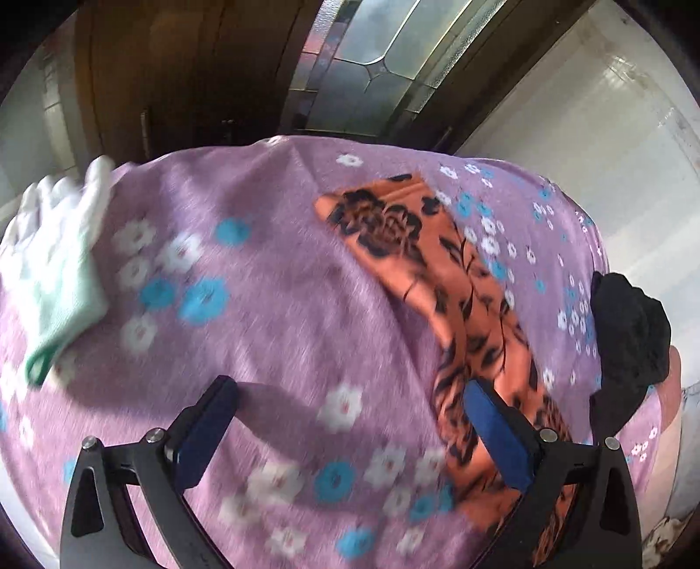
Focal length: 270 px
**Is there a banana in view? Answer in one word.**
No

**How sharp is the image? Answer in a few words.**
Slightly soft and blurry

**For this image, determine the depth of the bed near (279, 306). No need to be exact.**
The camera's distance to the bed near (279, 306) comes out to 13 centimeters.

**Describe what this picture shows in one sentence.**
A two-fingered gripper hovers over a purple flowered cloth on which lie a folded orange fabric with a black floral pattern, a white and green glove, and a crumpled black cloth.

